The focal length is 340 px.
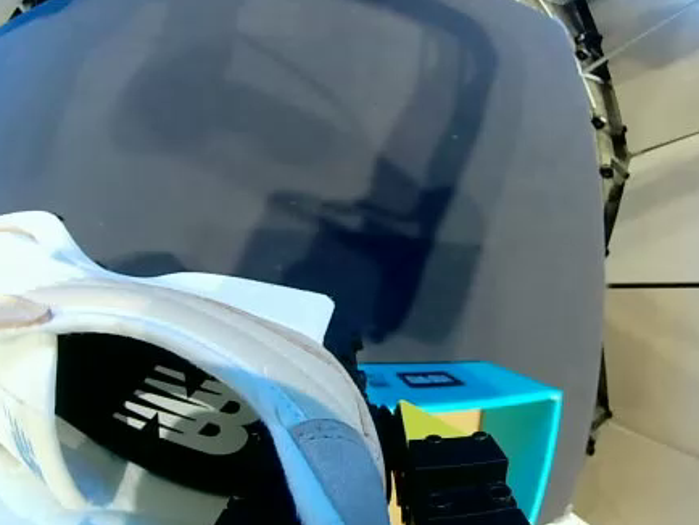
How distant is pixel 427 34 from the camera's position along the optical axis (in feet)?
1.369

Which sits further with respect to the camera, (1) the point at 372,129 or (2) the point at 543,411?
(1) the point at 372,129

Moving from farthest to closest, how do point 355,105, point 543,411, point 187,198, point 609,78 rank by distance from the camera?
point 609,78, point 355,105, point 187,198, point 543,411

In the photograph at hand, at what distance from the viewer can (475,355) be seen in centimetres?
39.2

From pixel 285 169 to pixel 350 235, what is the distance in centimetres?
10.6

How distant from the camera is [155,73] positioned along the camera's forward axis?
0.356 meters

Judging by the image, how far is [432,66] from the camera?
41.3 centimetres

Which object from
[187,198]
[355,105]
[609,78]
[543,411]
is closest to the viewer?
[543,411]

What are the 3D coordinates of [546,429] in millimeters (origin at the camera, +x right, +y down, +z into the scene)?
(186, 159, 256)

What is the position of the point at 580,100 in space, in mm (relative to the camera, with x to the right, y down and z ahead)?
(409, -299, 459)

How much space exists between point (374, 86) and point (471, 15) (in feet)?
0.841

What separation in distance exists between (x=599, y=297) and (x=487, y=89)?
14.45 inches

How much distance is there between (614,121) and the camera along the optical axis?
137.9 centimetres

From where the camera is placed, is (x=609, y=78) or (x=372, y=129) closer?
(x=372, y=129)

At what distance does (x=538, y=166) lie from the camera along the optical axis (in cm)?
42.7

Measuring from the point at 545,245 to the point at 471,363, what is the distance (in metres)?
0.197

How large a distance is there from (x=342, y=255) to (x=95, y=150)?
0.359 m

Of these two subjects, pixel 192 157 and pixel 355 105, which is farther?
pixel 355 105

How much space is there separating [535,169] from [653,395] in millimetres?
1240

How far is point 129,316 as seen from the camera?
75mm

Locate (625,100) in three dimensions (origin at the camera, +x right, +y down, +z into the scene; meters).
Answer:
(1.510, -0.928, 1.265)

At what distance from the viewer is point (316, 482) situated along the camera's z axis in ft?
0.198

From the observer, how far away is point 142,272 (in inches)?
13.47
